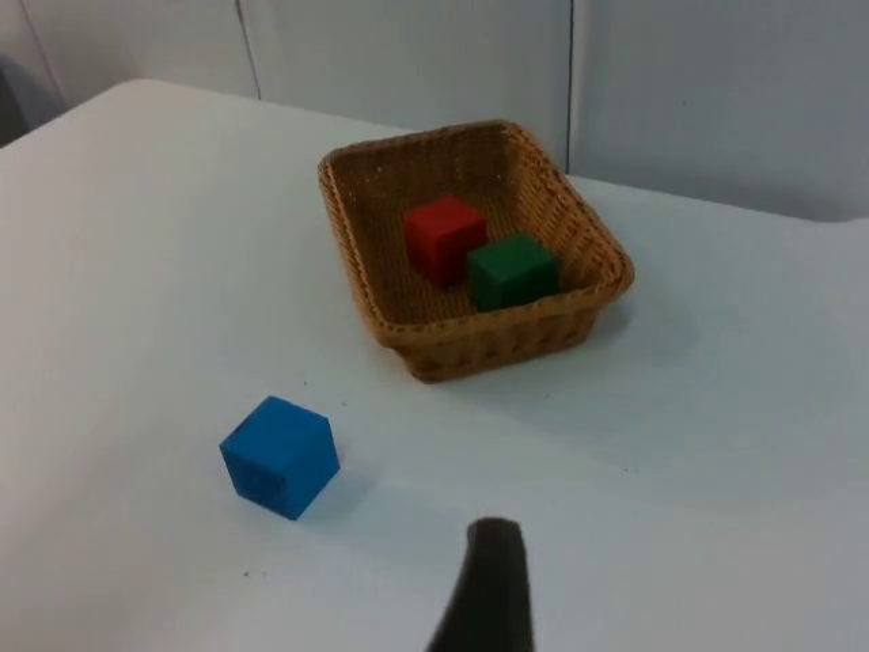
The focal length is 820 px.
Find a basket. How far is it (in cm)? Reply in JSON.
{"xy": [474, 338], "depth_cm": 56.2}
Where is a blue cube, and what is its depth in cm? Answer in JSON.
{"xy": [279, 454], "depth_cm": 49.6}
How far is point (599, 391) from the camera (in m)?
0.581
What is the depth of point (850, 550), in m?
0.470
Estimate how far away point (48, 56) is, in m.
1.157
